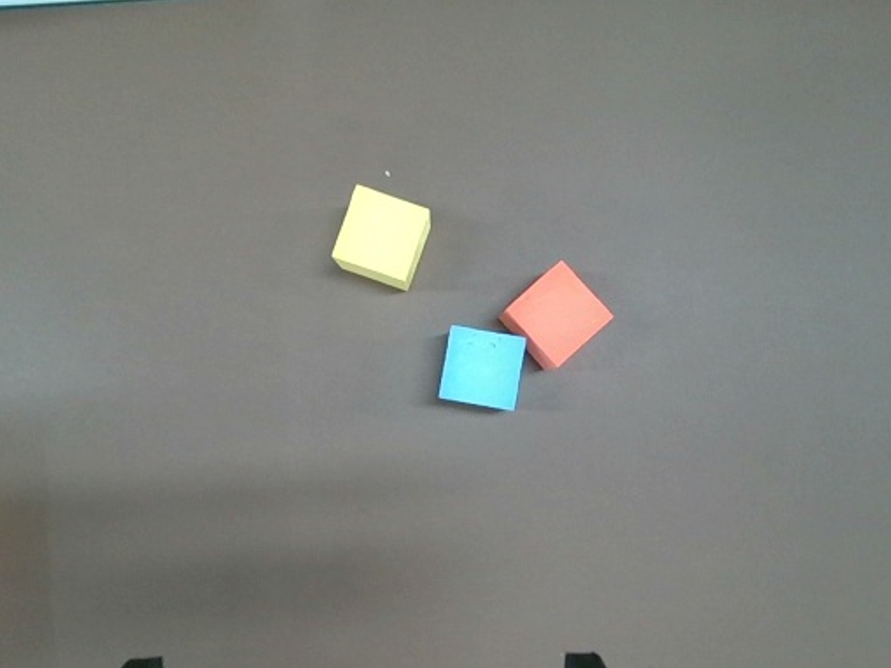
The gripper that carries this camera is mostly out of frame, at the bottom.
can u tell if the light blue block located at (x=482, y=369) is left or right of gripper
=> right
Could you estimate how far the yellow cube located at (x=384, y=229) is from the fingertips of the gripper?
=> 42.6 centimeters
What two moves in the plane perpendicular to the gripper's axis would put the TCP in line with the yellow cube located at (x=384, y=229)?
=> left: 0.6 centimeters; up: 16.6 centimeters
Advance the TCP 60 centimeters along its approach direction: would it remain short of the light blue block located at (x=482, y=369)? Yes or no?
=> no
